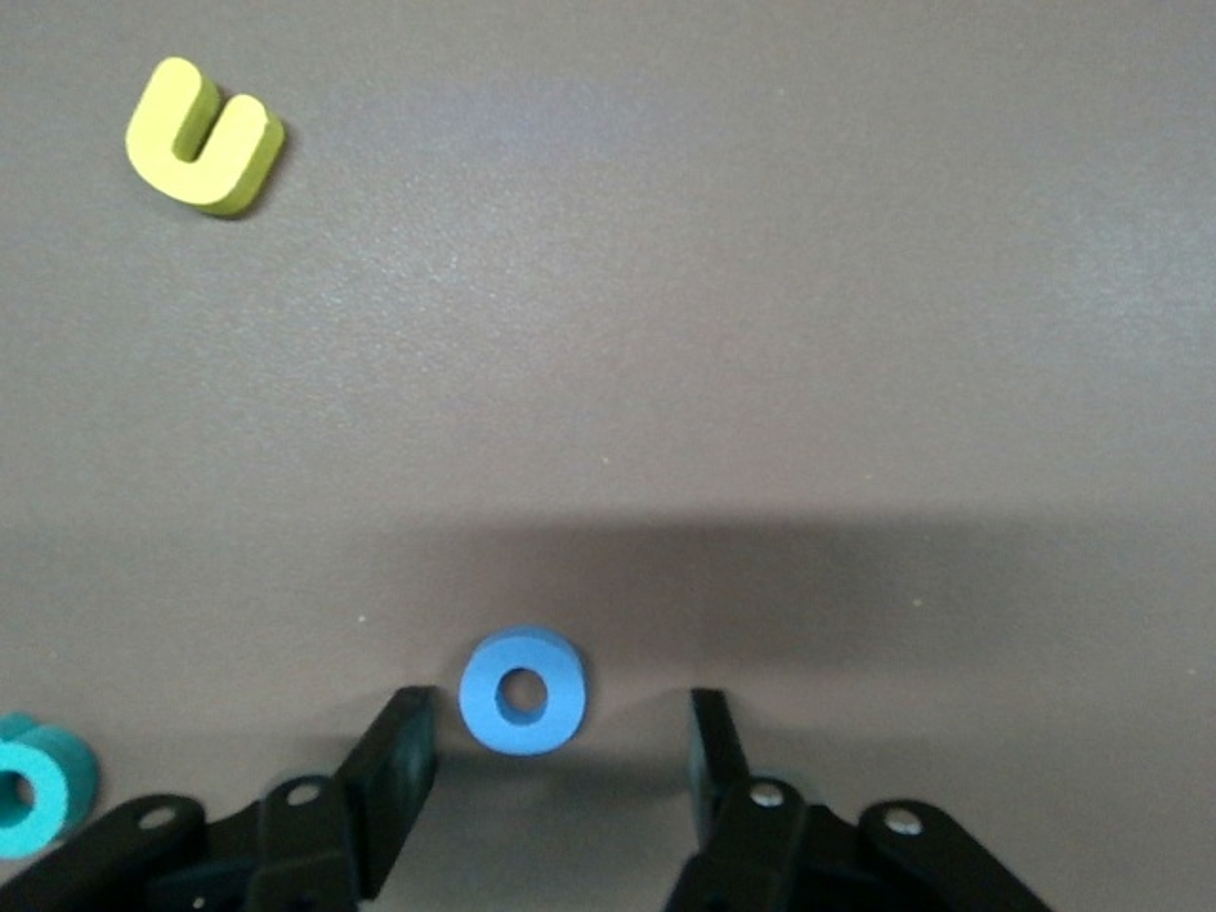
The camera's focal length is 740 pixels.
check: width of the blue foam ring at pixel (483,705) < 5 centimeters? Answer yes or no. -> Yes
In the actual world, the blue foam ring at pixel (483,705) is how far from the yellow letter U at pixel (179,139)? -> Roughly 12.5 centimeters in a straight line.
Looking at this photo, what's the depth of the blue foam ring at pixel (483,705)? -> 14.5 centimeters, roughly.
